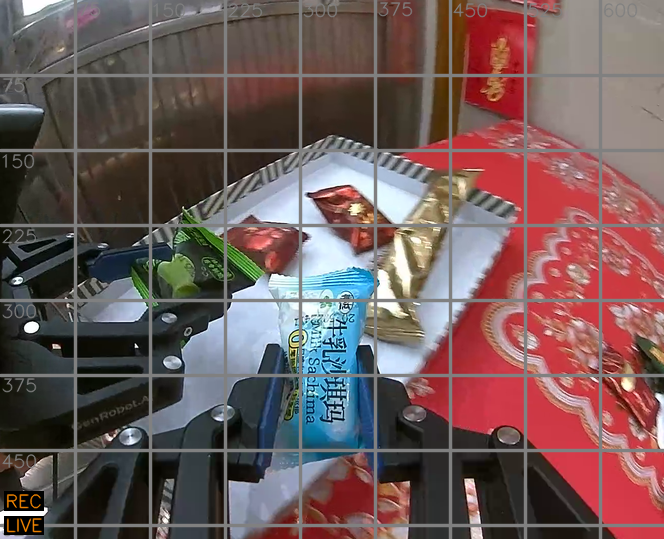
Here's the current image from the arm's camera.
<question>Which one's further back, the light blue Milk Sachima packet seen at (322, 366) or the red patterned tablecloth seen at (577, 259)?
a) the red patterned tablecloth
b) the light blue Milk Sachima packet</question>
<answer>a) the red patterned tablecloth</answer>
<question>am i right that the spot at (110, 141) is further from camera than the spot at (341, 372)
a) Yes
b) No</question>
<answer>a) Yes</answer>
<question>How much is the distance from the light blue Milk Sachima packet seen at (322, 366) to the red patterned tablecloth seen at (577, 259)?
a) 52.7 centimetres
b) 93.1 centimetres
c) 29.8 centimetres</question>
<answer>c) 29.8 centimetres</answer>
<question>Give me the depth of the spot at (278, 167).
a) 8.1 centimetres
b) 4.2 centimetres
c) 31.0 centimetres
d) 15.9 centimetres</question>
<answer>c) 31.0 centimetres</answer>
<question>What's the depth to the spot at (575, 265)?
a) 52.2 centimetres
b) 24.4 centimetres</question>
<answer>b) 24.4 centimetres</answer>
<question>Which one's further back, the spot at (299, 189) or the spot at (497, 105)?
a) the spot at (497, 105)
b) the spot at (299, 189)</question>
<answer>a) the spot at (497, 105)</answer>
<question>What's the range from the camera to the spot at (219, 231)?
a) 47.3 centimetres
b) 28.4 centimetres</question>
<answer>b) 28.4 centimetres</answer>
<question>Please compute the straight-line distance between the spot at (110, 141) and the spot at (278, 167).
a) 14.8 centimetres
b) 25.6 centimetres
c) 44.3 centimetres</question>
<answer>b) 25.6 centimetres</answer>
